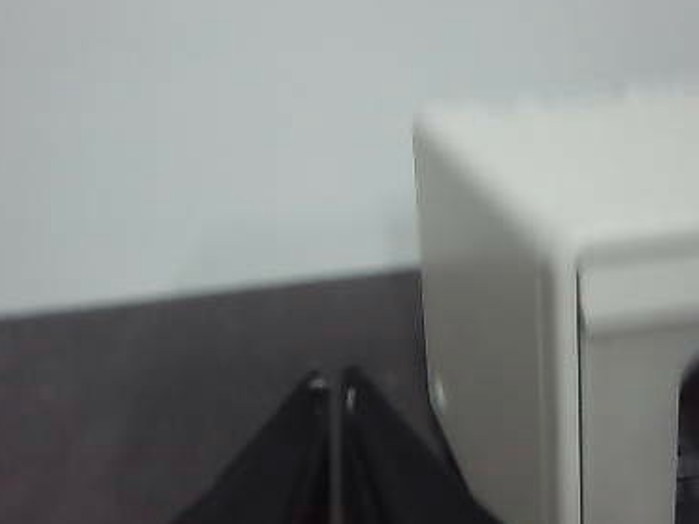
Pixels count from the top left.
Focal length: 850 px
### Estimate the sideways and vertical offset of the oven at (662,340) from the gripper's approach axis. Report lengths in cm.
10.2 centimetres to the right, 6.6 centimetres down.

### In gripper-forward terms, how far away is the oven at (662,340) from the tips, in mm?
120 millimetres.

